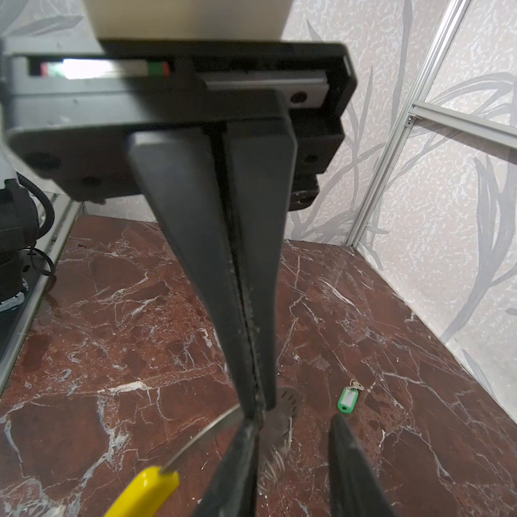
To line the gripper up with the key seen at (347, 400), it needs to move 8.6 cm to the right.
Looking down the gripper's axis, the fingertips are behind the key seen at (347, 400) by 22.7 cm.
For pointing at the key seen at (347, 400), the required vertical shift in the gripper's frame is down.
